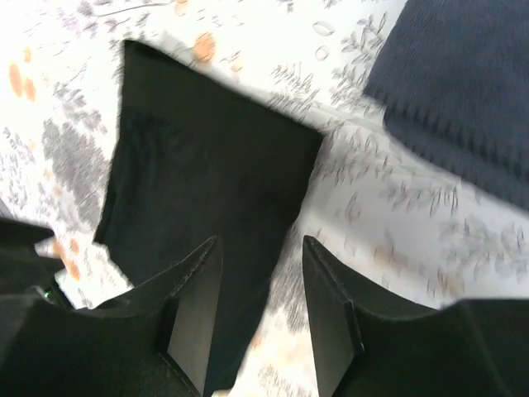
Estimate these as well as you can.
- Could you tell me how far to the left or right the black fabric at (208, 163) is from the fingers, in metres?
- Roughly 0.036 metres to the left.
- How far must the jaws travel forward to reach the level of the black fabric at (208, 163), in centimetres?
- About 7.5 centimetres.
